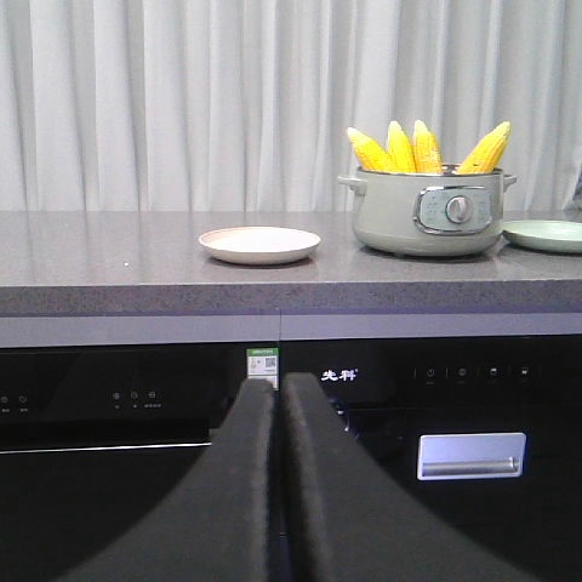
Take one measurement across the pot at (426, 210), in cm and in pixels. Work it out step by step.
True span ≈ 22.8 cm
Edge pixels: (354, 210), (502, 210)
Apparent span = 502 - 354 = 148 px
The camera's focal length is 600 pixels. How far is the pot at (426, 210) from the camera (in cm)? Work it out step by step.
Distance = focal length · true span / apparent span = 600 · 22.8 / 148 = 92.4 cm
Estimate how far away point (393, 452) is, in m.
0.900
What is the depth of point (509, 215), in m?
1.394
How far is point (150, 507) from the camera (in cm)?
86.6
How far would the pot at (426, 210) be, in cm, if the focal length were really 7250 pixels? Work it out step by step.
Distance = focal length · true span / apparent span = 7250 · 22.8 / 148 = 1116.9 cm
